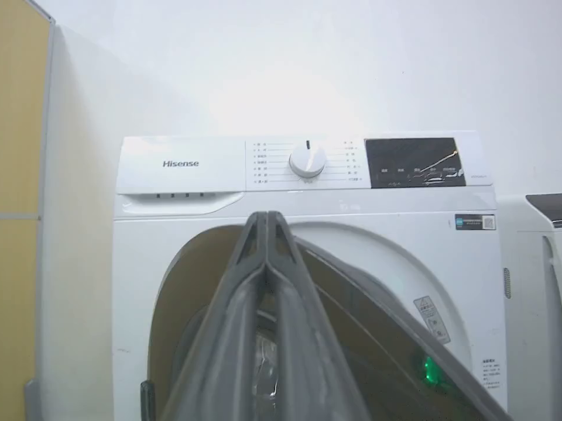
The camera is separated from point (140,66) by 37.2 in.
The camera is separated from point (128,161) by 17.4 in.
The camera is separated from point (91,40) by 37.0 in.
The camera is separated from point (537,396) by 27.2 in.
